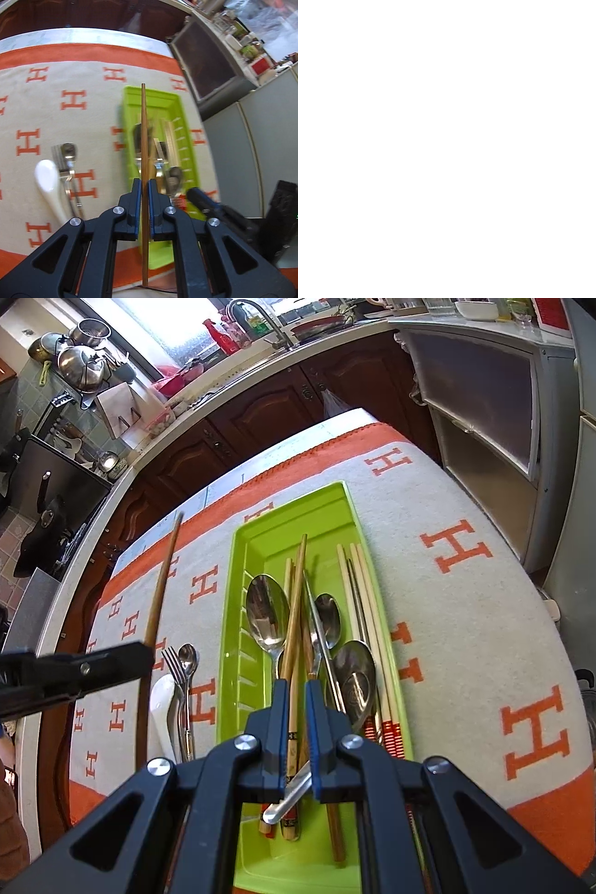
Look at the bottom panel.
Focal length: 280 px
what is distance of pixel (489, 416) to the camera
=> Its depth is about 453 mm.
Which object lies further away from the lens, the tray near (240, 555) or pixel (190, 482)?
=> pixel (190, 482)
How far is pixel (153, 778) from where the picture was taken?
=> Pixel (153, 778) sits about 57 mm away.
Distance of pixel (387, 537) from the lens?
=> 233 mm from the camera.
Okay, pixel (118, 440) versus pixel (369, 527): which one's closer to the camera?
=> Going with pixel (369, 527).
Please report the distance between the lens and pixel (67, 538).
=> It's 734 mm away.
